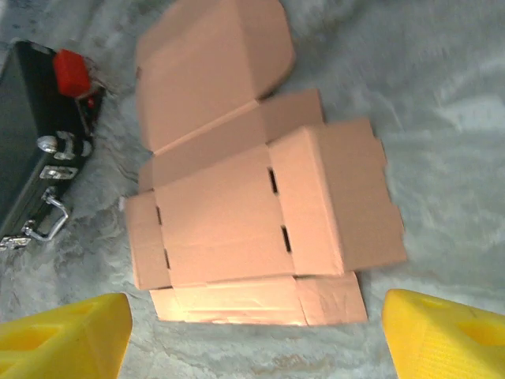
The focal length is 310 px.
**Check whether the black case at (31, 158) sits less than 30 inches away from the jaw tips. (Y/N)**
Y

